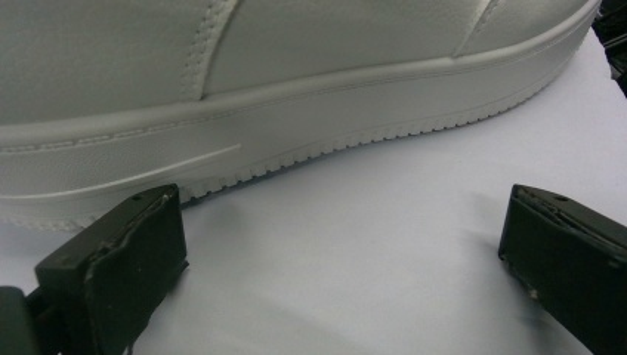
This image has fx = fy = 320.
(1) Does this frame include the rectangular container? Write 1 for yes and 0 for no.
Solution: 0
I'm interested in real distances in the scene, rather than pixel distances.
(2) The point at x=438, y=80 and the point at x=342, y=268: distance? Round it. Write numbers in words.
Solution: Seven centimetres
(3) Ranking the point at x=397, y=225 and the white sneaker at x=259, y=89 by distance from the camera, which comes out farther?
Solution: The point at x=397, y=225
